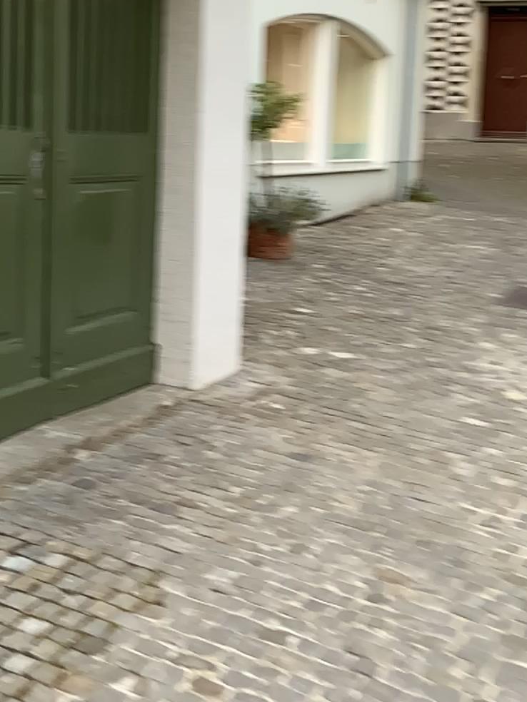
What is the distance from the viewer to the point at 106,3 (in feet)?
14.0

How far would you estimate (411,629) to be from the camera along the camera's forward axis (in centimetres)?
300

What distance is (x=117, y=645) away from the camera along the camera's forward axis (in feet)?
9.00

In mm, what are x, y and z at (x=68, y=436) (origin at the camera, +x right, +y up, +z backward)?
(-703, -311, -4123)

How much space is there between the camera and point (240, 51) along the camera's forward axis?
190 inches

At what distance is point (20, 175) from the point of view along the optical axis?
12.8 feet

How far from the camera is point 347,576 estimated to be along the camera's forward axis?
10.7 ft

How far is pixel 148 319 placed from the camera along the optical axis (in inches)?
191

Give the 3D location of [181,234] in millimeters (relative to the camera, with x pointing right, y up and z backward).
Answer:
(-346, 494, -4792)

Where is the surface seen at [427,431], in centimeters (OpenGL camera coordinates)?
(67, -33, -470)

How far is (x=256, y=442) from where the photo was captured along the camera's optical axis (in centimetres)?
435

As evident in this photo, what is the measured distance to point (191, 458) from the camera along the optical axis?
4.09 m
